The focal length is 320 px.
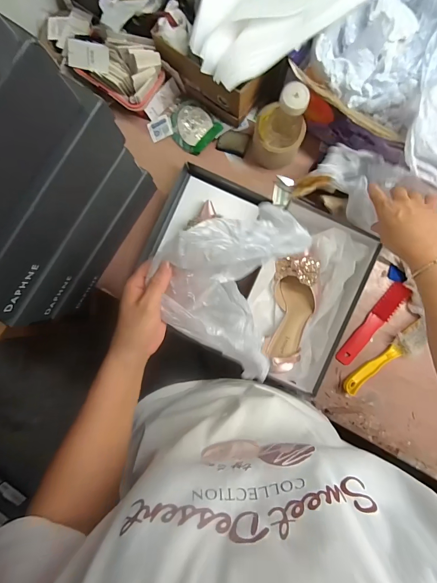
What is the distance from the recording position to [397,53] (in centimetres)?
50.2

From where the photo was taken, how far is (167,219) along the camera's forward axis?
639 mm

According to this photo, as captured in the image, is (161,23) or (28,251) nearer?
(28,251)

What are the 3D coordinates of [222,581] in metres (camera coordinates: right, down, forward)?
(0.003, 0.179, 0.202)

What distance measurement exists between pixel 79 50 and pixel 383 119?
0.54 metres

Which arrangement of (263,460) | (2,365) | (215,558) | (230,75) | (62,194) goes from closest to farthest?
(215,558) < (263,460) < (62,194) < (230,75) < (2,365)

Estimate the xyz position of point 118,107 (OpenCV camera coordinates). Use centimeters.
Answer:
(-19.6, -36.2, 61.3)

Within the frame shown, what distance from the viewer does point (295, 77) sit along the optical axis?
0.48 meters

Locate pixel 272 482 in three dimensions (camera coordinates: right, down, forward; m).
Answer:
(0.045, 0.157, 0.267)

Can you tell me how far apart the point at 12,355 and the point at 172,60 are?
48.57 inches

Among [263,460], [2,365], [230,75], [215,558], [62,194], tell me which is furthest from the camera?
[2,365]

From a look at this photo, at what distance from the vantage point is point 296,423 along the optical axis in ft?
1.22

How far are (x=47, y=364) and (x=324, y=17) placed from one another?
143.7cm

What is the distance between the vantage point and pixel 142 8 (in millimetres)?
522

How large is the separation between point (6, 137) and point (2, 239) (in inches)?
4.17

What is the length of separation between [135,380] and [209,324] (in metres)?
0.12

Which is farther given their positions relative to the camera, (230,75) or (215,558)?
(230,75)

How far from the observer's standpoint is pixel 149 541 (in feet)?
0.75

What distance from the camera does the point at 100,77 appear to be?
556 millimetres

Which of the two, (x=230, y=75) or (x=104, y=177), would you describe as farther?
(x=230, y=75)

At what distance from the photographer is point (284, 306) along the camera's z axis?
586 millimetres

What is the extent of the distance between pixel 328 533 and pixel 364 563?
2.5 centimetres

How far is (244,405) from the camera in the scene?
1.306 ft
